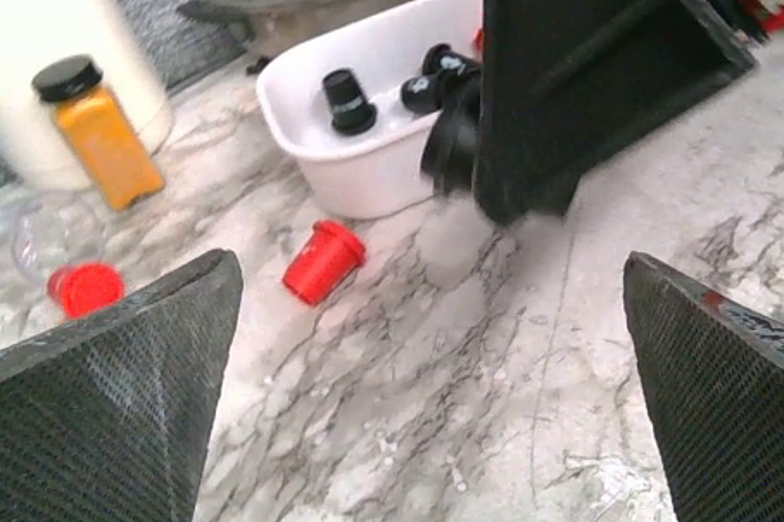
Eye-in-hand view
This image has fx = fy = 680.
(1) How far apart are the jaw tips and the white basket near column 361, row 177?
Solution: 247 mm
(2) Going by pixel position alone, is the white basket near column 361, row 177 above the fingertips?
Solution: yes
